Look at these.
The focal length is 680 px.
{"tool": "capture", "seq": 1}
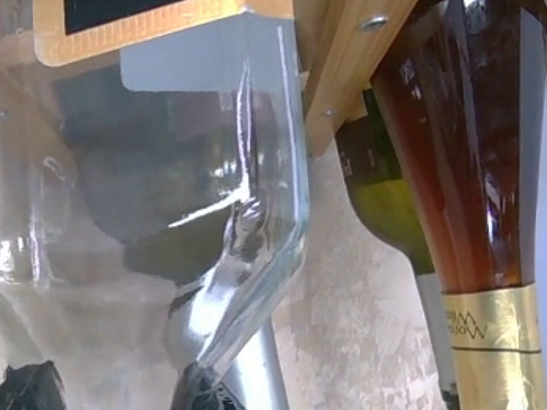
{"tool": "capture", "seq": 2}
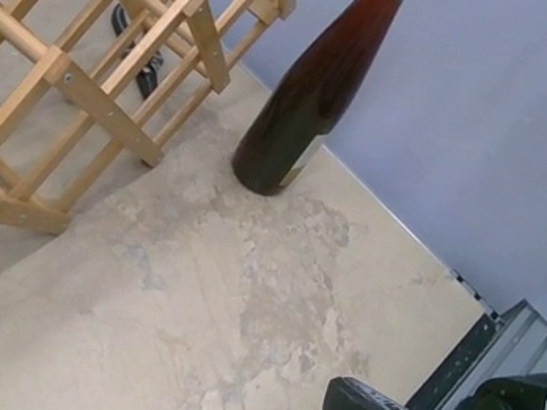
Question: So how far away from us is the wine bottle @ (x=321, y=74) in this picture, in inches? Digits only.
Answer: 26.7

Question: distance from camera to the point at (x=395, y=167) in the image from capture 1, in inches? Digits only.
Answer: 12.8

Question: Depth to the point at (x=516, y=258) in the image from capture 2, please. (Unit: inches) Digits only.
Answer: 34.4

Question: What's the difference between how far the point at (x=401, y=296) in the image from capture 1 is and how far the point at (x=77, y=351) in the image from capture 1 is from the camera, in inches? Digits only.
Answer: 14.0

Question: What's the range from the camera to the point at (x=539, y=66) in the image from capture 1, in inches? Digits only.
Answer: 9.9

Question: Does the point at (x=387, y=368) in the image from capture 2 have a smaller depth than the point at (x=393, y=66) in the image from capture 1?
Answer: No.

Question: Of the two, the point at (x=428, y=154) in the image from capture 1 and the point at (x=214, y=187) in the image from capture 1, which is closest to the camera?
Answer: point at (x=214, y=187) in the image from capture 1

